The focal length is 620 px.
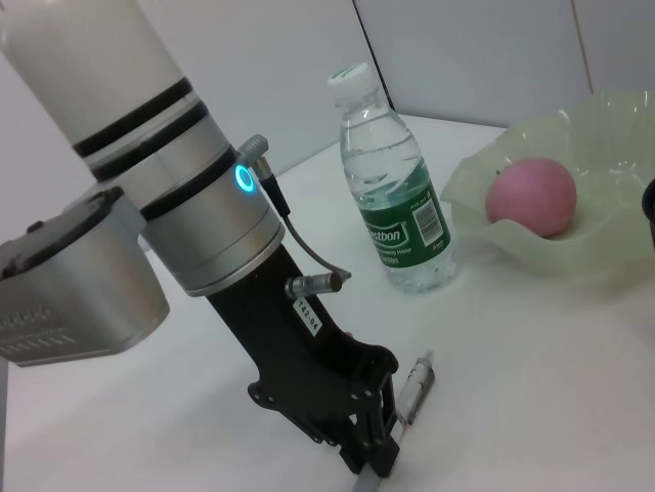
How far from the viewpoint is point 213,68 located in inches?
31.93

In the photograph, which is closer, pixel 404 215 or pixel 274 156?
pixel 404 215

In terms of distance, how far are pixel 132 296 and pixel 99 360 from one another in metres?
0.432

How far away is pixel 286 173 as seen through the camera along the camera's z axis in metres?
0.893

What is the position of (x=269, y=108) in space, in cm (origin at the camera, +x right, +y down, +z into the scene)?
(-8.9, -19.4, 86.2)

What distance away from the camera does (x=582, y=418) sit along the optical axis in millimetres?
337

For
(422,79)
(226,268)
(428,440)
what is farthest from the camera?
(422,79)

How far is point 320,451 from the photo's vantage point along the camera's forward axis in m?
0.390

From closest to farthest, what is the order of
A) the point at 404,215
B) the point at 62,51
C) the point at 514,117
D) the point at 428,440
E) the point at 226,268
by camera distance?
the point at 62,51
the point at 226,268
the point at 428,440
the point at 404,215
the point at 514,117

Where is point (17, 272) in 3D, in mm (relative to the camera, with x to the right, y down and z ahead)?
(-110, 8, 217)

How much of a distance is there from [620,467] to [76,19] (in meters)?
0.313

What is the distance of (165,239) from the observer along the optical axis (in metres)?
0.279

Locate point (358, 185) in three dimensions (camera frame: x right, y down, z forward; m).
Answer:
(0.018, -0.046, 0.456)

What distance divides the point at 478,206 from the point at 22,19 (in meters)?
0.360

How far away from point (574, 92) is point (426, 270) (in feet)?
0.818

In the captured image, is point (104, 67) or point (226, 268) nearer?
point (104, 67)

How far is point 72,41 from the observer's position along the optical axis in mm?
241

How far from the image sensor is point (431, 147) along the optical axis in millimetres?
760

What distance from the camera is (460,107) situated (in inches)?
30.48

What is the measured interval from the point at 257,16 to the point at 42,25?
0.619 m

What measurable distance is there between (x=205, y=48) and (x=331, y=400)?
1.996 feet

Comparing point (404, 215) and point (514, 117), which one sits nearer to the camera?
point (404, 215)

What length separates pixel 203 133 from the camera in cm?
27.5
